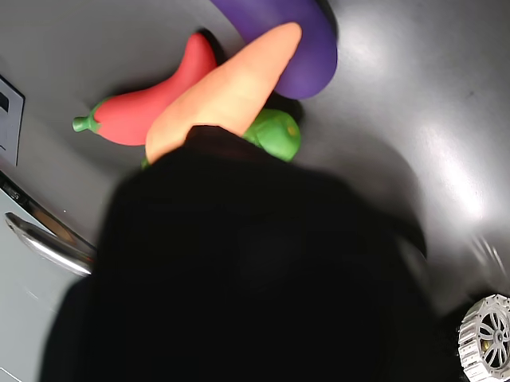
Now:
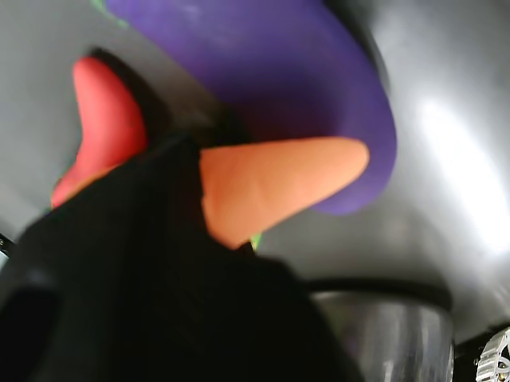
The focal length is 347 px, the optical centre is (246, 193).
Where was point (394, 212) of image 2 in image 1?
[357, 129]
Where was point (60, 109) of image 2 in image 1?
[118, 43]
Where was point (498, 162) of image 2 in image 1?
[432, 85]
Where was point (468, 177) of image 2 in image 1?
[411, 97]
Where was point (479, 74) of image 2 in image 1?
[400, 14]
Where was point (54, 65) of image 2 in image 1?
[121, 10]
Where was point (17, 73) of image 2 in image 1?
[89, 16]
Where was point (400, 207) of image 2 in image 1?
[361, 124]
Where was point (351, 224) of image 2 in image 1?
[325, 140]
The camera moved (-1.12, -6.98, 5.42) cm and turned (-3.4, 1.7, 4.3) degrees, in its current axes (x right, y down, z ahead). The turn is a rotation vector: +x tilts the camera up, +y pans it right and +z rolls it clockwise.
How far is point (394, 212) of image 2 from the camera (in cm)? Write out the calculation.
Same point in image 1: (357, 129)
Lens distortion: too large to triangulate
Estimated depth ≈ 16.0 cm
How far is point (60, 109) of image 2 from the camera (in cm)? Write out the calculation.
Same point in image 1: (118, 43)
Lens distortion: too large to triangulate
Estimated depth ≈ 15.1 cm
